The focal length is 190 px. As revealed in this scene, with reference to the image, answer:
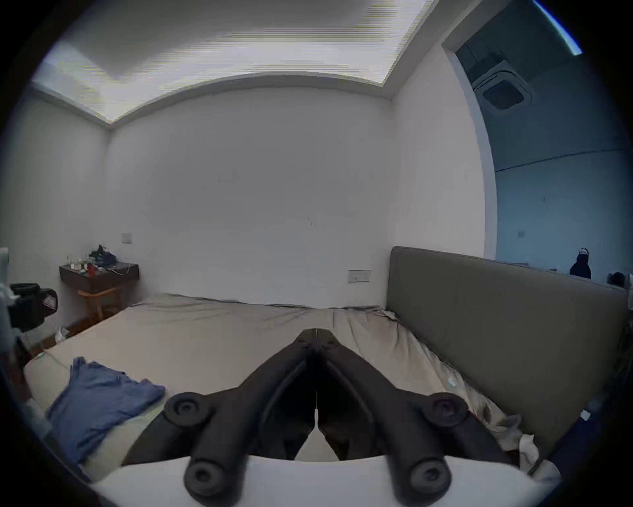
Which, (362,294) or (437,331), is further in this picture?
(362,294)

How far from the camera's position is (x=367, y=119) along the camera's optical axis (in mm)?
1287

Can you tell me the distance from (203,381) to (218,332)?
0.40m

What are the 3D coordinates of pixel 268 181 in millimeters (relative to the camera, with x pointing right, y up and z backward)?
(-351, 535, -1285)

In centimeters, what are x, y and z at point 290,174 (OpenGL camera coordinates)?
(-18.9, 58.1, -129.4)

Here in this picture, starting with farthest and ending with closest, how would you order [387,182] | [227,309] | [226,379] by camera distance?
[387,182]
[227,309]
[226,379]

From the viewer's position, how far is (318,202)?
1.33 m

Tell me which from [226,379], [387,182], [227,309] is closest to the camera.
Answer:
[226,379]

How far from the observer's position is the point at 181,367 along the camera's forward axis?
55.0 centimetres

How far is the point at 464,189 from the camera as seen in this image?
2.264 feet

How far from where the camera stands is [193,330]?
855 millimetres

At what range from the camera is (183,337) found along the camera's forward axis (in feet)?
2.50

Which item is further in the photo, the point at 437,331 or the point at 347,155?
the point at 347,155

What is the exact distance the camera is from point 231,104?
1169 mm

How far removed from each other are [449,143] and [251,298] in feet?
5.49

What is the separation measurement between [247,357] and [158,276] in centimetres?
125.5

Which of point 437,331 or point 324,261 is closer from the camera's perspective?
point 437,331

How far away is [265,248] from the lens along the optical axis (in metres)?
1.34

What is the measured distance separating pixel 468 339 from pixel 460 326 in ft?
0.24

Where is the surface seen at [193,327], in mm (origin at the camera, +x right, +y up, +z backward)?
(-712, -426, -883)

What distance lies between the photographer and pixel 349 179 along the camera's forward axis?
4.373ft

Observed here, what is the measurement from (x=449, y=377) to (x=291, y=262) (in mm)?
1197

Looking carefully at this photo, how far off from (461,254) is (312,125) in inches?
53.30
